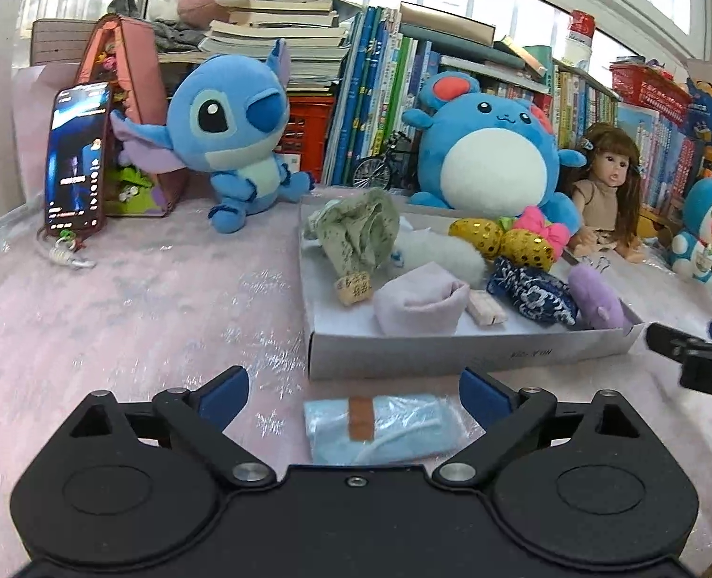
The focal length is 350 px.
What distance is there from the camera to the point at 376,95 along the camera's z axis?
456 mm

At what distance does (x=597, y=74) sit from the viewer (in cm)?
65.5

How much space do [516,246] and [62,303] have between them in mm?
390

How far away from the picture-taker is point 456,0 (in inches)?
23.26

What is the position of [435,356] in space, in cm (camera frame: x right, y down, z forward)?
(4.6, 4.0, 20.1)

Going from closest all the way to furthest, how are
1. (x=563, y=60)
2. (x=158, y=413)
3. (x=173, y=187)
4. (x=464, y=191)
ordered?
(x=158, y=413), (x=173, y=187), (x=464, y=191), (x=563, y=60)

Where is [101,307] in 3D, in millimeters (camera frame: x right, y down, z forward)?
(-187, 14, 209)

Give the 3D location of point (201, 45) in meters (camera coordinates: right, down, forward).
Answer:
(-0.211, -0.331, 0.361)

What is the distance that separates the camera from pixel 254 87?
0.28 m

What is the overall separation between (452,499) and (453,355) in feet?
0.51

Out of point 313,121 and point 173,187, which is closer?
point 173,187

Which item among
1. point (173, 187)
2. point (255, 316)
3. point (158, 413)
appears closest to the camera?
point (158, 413)

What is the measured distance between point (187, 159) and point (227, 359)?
21.4 cm

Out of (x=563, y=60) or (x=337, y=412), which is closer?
(x=337, y=412)

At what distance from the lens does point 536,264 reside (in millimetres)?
294

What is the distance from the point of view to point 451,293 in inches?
8.95

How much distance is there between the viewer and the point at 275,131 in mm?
332

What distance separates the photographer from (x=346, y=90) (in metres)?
0.45

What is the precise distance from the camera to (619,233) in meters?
0.50

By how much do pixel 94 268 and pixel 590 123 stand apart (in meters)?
0.82

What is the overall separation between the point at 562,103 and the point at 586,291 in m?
0.49

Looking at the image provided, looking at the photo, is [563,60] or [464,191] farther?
[563,60]

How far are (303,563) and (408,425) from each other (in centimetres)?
13.3
